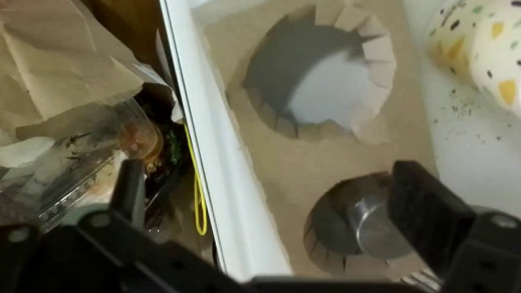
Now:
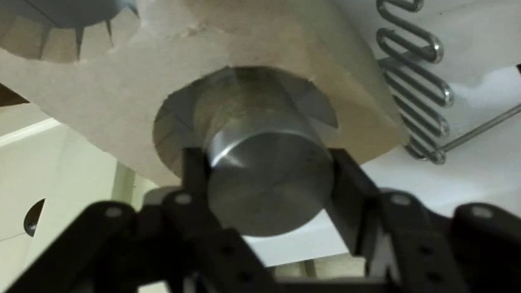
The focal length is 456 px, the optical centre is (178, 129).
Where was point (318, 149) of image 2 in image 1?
moved
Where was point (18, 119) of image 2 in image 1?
out of view
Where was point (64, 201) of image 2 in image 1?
out of view
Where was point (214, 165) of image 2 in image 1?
moved
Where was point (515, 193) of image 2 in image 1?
out of view
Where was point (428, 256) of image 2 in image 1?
on the gripper
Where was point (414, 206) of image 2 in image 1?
on the gripper
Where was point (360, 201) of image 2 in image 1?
on the gripper
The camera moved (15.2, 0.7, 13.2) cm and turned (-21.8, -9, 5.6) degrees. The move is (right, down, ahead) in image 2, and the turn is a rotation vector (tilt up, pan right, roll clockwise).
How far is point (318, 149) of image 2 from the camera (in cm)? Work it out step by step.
In image 1: it moved, so can't triangulate
Depth ≈ 15.0 cm
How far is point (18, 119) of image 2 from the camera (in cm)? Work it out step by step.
In image 1: out of view, so can't triangulate
Depth ≈ 95.7 cm
